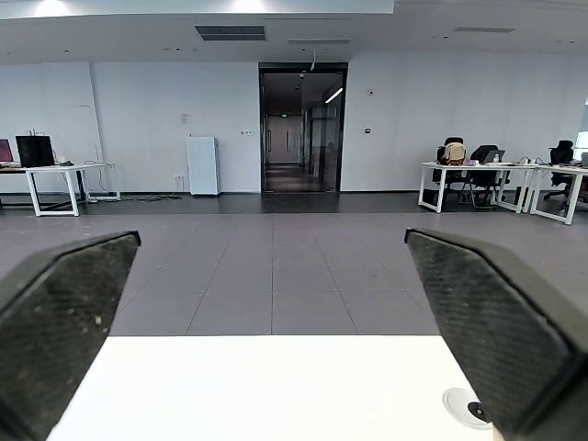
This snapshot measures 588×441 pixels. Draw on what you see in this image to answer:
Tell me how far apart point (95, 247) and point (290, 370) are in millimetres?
378

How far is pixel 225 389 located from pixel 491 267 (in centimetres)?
38.8

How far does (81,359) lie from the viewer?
6.9 centimetres

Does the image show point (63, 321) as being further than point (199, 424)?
No

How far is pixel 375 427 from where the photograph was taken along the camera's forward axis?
317 mm

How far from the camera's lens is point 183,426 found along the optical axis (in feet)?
1.045

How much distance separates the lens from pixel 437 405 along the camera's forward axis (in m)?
0.343

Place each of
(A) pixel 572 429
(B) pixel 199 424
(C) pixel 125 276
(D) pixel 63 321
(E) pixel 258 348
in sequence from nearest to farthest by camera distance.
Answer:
(A) pixel 572 429
(D) pixel 63 321
(C) pixel 125 276
(B) pixel 199 424
(E) pixel 258 348

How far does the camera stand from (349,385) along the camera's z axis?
14.66 inches

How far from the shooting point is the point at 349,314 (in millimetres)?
1685

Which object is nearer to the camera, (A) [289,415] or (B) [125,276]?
(B) [125,276]

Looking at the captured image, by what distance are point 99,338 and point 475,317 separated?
0.318 ft

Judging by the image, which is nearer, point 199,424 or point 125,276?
point 125,276

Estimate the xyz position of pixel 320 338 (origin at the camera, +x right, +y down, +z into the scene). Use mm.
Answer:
(51, 181, 462)

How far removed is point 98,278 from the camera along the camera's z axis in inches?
3.03

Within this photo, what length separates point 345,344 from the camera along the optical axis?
17.57 inches

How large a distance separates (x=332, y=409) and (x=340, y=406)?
0.011 meters

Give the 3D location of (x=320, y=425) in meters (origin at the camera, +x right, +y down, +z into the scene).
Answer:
(0.035, 0.224, 0.319)

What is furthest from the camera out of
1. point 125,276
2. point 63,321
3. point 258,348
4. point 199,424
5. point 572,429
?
point 258,348

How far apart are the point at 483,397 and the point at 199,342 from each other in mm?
460

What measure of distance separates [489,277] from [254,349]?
42.8 cm

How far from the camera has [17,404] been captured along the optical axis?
0.050m

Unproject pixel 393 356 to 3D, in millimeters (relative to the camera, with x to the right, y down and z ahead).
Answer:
(158, 192, 423)
